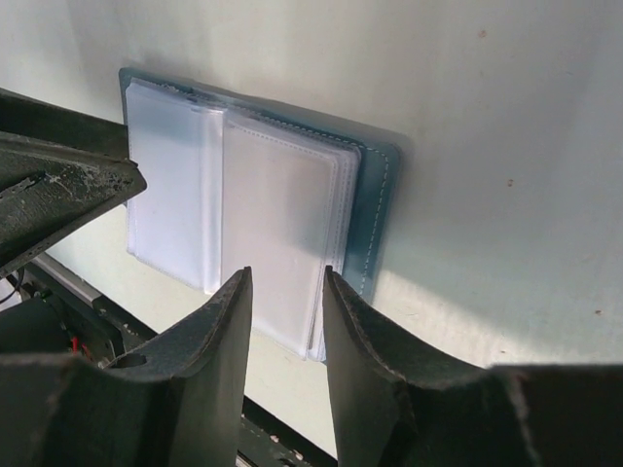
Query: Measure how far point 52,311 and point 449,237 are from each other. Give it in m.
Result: roughly 0.369 meters
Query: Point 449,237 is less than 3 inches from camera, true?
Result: no
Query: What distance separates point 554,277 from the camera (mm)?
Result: roughly 124 millimeters
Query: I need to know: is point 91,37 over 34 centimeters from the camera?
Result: no
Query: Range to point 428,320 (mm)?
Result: roughly 155 millimeters
